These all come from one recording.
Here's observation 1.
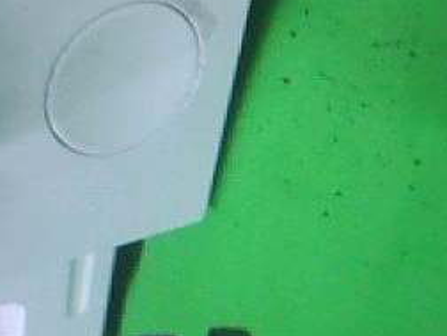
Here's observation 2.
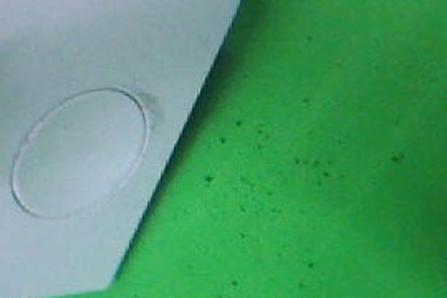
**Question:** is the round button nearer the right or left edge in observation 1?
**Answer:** Left

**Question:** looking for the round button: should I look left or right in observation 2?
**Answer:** Left

